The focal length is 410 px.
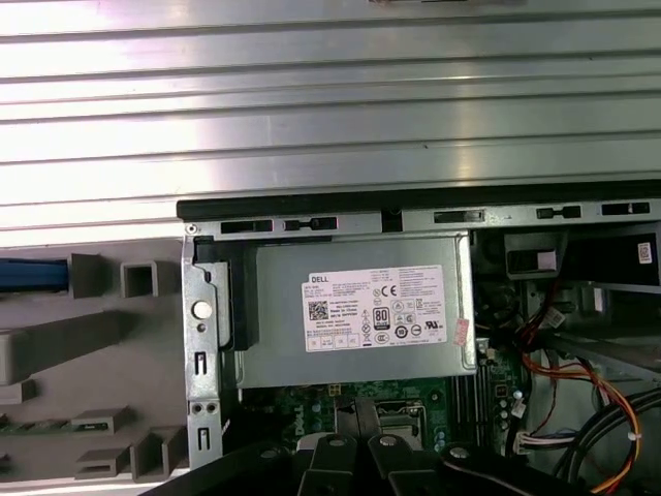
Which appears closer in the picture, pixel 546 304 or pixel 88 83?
pixel 546 304

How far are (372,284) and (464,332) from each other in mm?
57

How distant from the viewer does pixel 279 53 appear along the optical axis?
38.7 cm

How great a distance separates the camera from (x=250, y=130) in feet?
1.260

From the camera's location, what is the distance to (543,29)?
0.393 metres

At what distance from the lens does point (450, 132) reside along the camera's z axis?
388 mm

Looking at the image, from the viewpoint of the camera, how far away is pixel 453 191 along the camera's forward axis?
8.50 inches

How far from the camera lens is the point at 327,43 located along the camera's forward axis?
1.273 ft

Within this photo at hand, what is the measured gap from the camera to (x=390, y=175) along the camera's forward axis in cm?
38.5

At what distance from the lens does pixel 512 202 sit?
0.216m

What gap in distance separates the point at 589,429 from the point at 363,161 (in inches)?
11.18

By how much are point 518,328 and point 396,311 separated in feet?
0.543

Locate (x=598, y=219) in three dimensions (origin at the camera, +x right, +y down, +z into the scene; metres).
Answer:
(0.144, -0.018, 0.217)

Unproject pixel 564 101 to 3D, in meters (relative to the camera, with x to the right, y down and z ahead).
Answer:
(0.226, -0.146, 0.391)

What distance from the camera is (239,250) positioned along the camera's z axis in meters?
0.212

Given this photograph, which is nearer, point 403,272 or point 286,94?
point 403,272

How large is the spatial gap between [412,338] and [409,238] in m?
0.054

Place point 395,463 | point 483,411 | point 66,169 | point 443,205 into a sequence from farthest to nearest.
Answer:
1. point 66,169
2. point 483,411
3. point 443,205
4. point 395,463

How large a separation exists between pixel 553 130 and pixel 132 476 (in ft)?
1.590

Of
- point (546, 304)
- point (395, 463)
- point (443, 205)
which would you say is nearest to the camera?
point (395, 463)

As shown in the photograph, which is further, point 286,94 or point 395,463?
point 286,94

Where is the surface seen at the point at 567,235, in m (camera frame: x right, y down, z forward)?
(0.132, -0.010, 0.226)

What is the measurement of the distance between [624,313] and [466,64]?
27.3 centimetres
